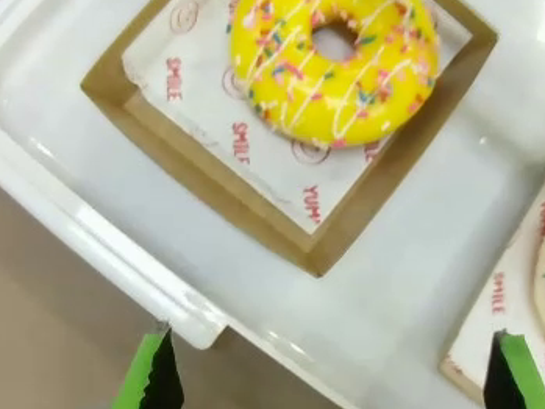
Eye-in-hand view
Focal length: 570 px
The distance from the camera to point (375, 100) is 23 centimetres.
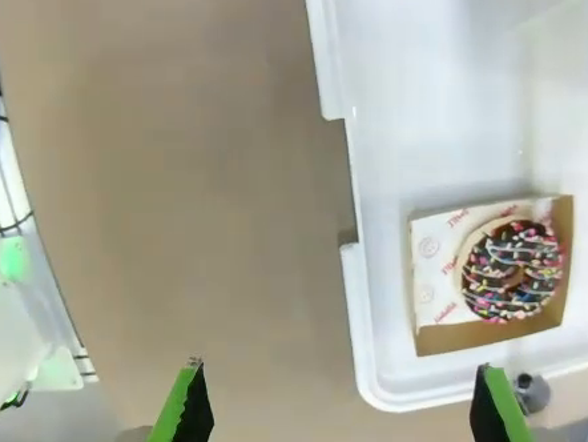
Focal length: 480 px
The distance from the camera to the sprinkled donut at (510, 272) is 36 centimetres.
